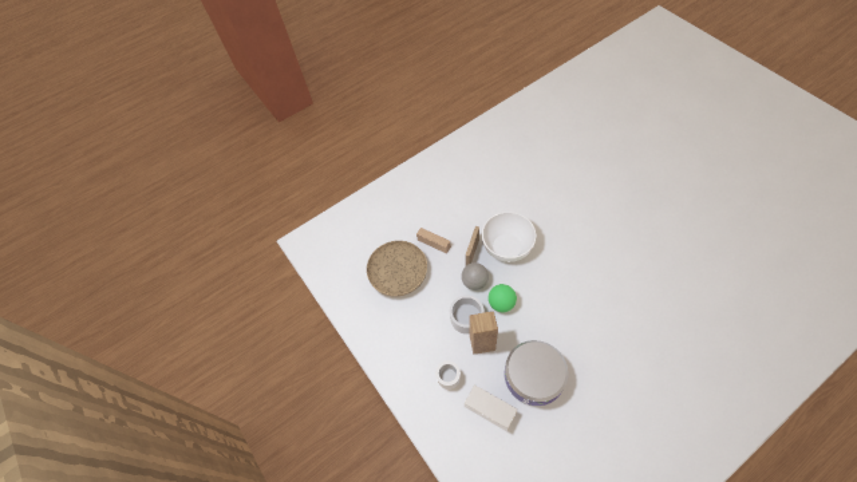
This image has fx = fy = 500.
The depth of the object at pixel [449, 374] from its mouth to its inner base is 22 mm.
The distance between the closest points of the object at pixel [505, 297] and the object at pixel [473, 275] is 12 mm.
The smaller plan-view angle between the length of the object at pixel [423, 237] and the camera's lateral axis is 30 deg.
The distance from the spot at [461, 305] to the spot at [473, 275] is 54 mm.
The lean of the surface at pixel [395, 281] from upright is 90 deg.
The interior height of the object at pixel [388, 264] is 22 mm.
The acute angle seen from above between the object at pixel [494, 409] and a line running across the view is 31 deg.
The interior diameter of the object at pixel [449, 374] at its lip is 25 mm.
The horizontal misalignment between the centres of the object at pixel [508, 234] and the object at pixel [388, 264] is 183 mm.
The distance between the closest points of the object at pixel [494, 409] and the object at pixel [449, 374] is 21 mm.
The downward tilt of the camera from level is 59 deg.
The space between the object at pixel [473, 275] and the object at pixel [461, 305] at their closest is 15 mm.
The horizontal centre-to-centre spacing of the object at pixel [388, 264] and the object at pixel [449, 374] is 185 mm.
